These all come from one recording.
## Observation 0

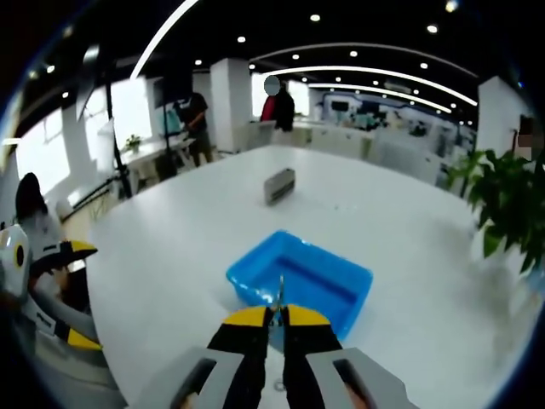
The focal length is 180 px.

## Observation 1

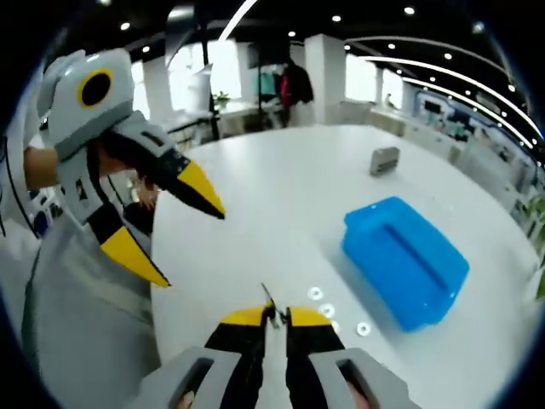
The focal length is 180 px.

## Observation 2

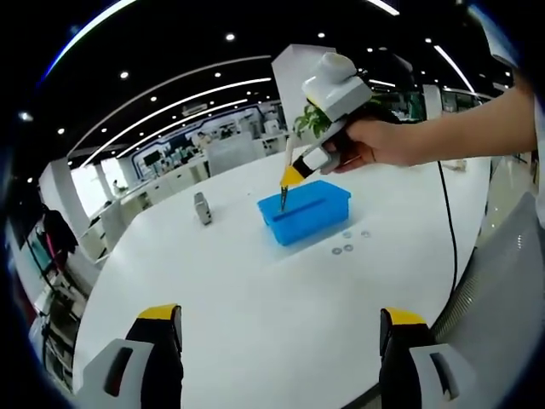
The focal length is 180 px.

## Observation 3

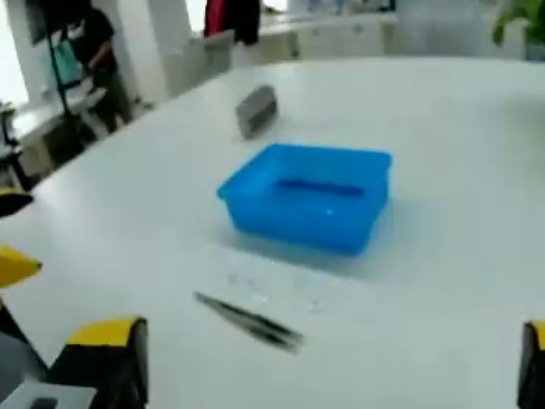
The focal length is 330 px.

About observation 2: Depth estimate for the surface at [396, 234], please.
282 millimetres
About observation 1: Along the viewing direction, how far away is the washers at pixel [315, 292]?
193 millimetres
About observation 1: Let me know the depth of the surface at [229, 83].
3206 millimetres
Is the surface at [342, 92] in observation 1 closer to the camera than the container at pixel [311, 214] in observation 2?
no
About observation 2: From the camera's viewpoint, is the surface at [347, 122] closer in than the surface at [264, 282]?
yes
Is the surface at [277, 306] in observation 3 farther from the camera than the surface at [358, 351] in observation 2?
yes
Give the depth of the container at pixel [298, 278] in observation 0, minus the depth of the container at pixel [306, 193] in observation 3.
-123 millimetres
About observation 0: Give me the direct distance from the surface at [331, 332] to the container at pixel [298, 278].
214 millimetres
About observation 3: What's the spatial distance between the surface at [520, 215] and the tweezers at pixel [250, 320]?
291 millimetres
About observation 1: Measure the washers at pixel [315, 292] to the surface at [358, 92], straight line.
5699 millimetres
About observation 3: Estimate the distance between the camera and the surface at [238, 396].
219 millimetres
